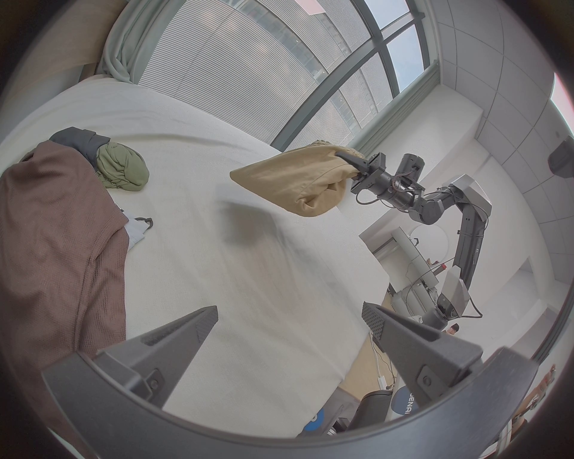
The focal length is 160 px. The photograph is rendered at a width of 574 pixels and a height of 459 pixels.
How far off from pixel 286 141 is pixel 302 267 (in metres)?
1.35

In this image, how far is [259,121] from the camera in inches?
47.78

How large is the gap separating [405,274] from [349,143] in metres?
2.18

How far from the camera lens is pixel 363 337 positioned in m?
0.39

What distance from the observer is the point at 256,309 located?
25.0cm

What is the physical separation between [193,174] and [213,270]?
27.2 centimetres

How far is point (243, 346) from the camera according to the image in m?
0.19

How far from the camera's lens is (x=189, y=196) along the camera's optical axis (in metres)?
0.31

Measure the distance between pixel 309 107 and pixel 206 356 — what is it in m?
1.69

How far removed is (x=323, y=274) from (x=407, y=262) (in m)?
2.49

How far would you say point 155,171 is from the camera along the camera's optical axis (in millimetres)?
273

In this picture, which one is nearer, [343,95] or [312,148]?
[312,148]

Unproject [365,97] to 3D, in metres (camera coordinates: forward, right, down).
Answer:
(1.277, 0.869, -1.474)

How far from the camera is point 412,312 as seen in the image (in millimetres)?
1698

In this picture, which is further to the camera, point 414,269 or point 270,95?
point 414,269

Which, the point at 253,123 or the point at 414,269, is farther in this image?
the point at 414,269

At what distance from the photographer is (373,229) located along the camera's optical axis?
2098mm

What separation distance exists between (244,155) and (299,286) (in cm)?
63.8

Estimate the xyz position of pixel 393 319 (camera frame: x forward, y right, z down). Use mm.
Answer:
(65, 56, 47)

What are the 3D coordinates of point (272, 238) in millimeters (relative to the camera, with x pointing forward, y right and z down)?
(418, -38, 23)

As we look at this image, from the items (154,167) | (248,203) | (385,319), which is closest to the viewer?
(385,319)

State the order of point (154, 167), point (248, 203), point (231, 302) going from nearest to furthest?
point (231, 302) → point (154, 167) → point (248, 203)

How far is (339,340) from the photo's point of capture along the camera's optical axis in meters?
0.32
